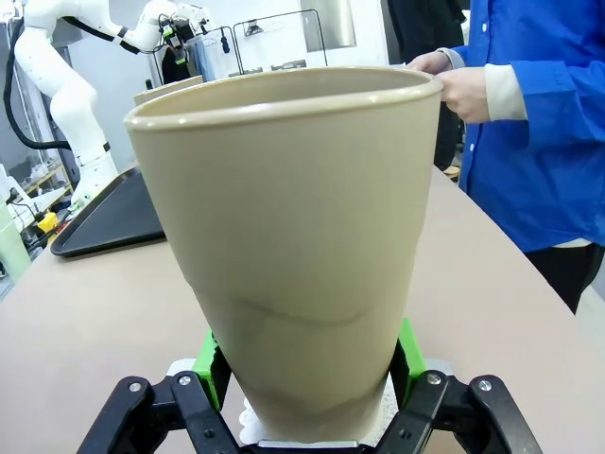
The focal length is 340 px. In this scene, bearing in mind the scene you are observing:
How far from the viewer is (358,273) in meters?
0.07

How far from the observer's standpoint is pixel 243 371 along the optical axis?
101 mm

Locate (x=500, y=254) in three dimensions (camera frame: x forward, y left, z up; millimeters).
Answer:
(248, -156, -15)

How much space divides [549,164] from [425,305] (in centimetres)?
32.6

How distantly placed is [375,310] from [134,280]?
300 mm

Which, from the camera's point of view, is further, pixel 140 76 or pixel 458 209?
pixel 140 76

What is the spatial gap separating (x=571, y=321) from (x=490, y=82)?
0.30 metres

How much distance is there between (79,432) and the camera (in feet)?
0.54

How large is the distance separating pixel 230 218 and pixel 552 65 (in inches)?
16.87

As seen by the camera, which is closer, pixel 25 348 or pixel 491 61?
pixel 25 348

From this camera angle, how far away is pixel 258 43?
3562 millimetres

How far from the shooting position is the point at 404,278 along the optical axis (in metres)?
0.09

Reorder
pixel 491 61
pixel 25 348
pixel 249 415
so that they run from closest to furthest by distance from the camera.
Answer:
pixel 249 415, pixel 25 348, pixel 491 61

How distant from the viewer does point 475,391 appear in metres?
0.08

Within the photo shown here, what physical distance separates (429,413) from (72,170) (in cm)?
543.8

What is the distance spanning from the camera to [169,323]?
0.25m

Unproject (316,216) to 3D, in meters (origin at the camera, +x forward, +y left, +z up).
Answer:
(0.061, -0.002, 0.004)

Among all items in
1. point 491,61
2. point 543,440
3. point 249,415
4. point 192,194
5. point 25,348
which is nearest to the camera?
point 192,194

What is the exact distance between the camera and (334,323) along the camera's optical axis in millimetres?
80

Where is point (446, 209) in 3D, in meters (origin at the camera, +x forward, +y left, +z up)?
(0.322, -0.138, 0.026)

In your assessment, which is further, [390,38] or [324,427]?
[390,38]

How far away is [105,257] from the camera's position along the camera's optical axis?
0.37 meters

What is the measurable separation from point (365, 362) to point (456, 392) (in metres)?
0.03
